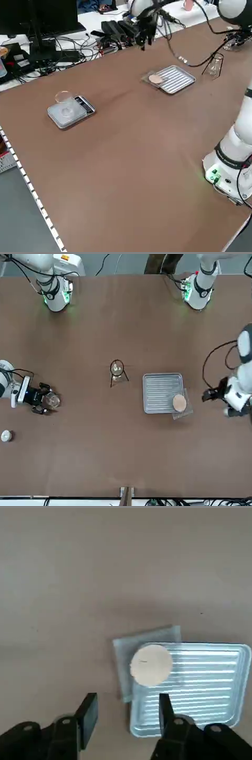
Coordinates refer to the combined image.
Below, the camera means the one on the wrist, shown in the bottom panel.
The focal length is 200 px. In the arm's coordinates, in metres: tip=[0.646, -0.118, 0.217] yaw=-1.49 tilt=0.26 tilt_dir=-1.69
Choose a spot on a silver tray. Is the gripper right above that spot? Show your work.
Silver tray: at (196, 686)
Going straight down, the gripper lands at: (105, 644)
Offset right in the picture ≈ 0.186 m
Offset up in the picture ≈ -0.104 m
Picture right, in the arm's axes = (cos(yaw), sin(yaw)) = (cos(-1.49), sin(-1.49)) = (0.081, -0.997)
Picture up, in the arm's axes = (-sin(yaw), cos(yaw)) = (0.997, 0.081)
Move = offset right × picture right + offset up × picture up = 0.186 × (0.081, -0.997) + (-0.104) × (0.997, 0.081) = (-0.089, -0.194) m
Target = tip + move = (0.646, -0.118) + (-0.089, -0.194) = (0.557, -0.312) m
Length of the move = √((-0.089)² + (-0.194)²) = 0.213 m
Lined up (within 0.02 m)? 0.213 ≥ 0.02, so no
